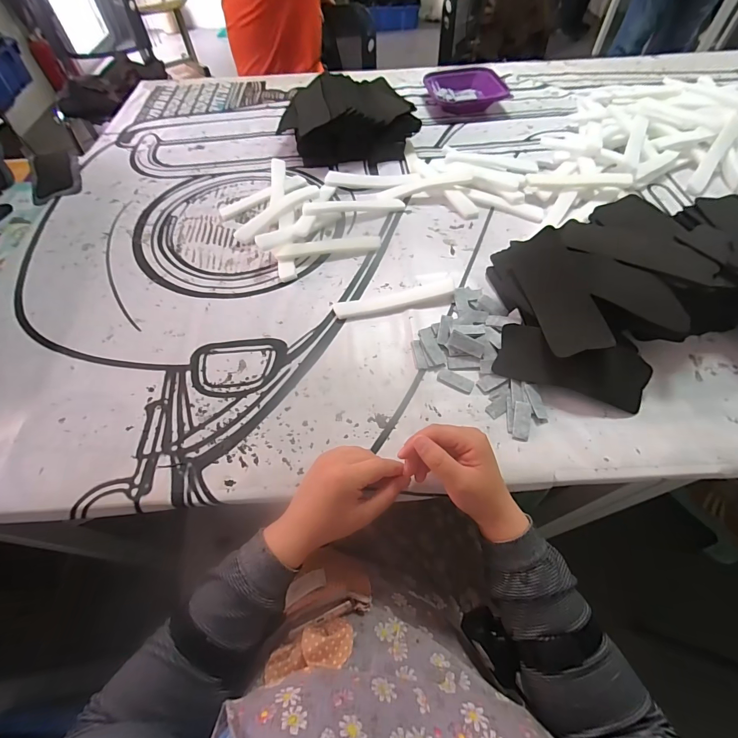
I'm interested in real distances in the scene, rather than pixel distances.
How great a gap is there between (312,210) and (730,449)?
691 mm

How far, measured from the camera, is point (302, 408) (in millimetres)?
476

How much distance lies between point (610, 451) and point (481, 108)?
0.91 m

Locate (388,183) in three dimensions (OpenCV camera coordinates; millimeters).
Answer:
(39, -375, 741)

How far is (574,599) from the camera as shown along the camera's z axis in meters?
0.36

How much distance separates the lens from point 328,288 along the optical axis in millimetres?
590

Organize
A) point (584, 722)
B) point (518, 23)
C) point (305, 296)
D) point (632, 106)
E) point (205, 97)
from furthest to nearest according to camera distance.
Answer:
point (518, 23) > point (205, 97) > point (632, 106) > point (305, 296) > point (584, 722)

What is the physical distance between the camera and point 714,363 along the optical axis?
506 mm

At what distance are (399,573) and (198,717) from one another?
0.26 metres

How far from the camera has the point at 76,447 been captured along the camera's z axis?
1.480 feet

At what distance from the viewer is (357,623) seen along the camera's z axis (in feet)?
1.25

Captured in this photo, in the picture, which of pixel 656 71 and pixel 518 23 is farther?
pixel 518 23

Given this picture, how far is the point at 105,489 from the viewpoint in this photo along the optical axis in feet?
1.39

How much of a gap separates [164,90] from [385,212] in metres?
0.84

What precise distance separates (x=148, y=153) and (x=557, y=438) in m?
1.00

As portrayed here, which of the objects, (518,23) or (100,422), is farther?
(518,23)

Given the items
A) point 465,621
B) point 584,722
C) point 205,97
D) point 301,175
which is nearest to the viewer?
point 584,722

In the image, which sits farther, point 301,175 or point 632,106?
point 632,106

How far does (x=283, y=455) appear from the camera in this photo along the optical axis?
1.444 feet

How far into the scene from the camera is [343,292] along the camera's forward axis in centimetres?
58.9

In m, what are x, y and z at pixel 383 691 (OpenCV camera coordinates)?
(0.011, 0.252, 0.287)

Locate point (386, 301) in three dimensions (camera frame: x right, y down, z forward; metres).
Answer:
(0.028, -0.105, 0.575)

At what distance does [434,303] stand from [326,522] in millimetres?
357
